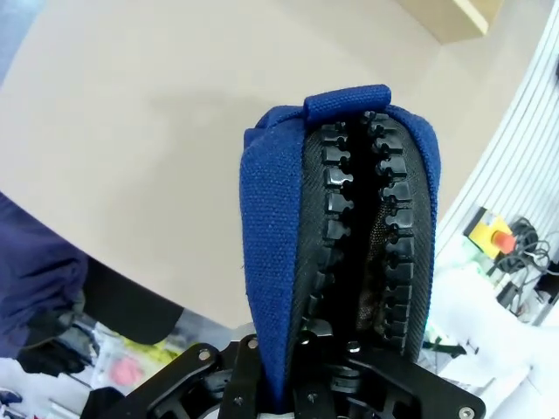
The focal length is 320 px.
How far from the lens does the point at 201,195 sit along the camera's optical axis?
1.145 ft

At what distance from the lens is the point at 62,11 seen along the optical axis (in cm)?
25.1

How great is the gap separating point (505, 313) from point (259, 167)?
57.7cm

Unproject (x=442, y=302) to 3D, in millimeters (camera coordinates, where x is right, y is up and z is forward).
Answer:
(327, -177, 562)

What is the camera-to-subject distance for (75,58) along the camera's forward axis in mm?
274

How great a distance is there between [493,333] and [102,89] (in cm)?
67.6

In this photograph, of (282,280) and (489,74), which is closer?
(282,280)

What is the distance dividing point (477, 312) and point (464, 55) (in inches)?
17.13

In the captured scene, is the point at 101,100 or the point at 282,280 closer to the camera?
the point at 282,280

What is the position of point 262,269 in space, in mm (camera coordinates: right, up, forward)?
(-5, -16, 91)

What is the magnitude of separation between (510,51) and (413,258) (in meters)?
0.481

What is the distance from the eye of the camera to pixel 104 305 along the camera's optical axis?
851mm

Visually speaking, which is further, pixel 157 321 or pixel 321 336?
pixel 157 321

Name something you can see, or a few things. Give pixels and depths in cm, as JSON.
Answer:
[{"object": "pouch", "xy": [271, 227], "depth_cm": 9.0}]

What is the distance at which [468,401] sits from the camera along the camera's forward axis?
0.069 metres

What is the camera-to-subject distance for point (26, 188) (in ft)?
1.008

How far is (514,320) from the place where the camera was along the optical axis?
0.426m

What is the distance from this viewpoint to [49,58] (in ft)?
0.874
